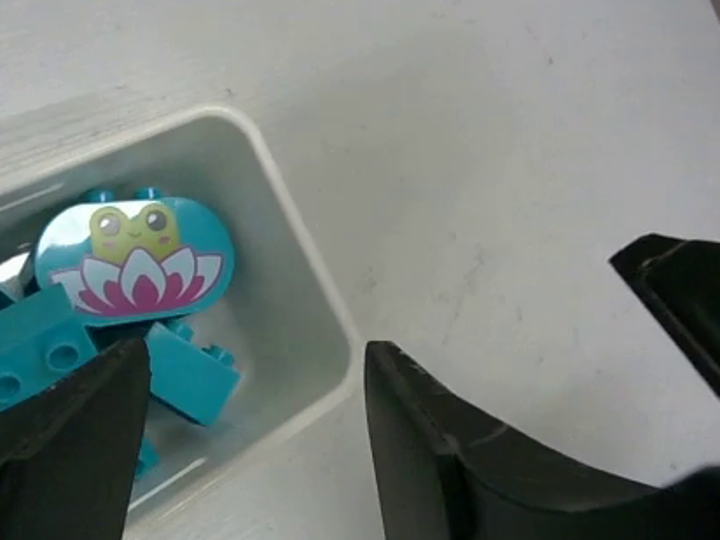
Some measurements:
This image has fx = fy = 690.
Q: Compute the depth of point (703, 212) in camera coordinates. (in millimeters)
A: Its depth is about 434 mm.
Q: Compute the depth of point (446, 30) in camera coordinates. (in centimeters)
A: Its depth is about 34.3 cm.
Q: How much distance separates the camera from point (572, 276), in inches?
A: 14.2 in or so.
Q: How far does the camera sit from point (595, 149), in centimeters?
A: Its depth is about 38.9 cm.
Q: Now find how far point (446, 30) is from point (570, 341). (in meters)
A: That's roughly 0.166 m.
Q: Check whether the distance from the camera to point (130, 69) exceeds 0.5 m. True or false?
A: False
